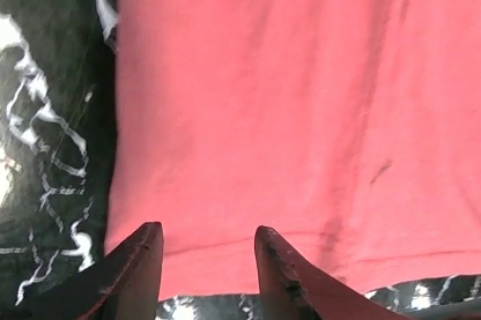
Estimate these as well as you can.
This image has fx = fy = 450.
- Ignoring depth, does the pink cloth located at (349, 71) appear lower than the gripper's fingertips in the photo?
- No.
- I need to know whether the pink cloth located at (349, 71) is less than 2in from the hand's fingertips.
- No.
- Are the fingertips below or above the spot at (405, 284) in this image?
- Above.
